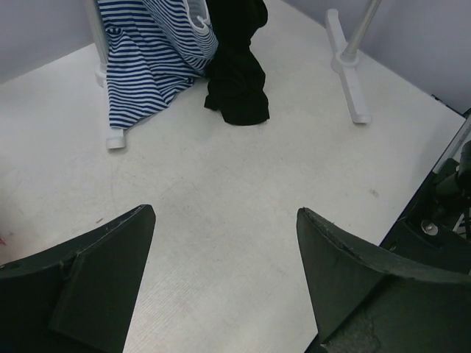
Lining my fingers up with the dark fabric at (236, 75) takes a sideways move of 3 mm right.
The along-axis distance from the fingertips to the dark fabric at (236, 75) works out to 414 mm.
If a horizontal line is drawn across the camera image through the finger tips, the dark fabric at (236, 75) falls above it.
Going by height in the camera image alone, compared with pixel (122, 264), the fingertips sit higher.
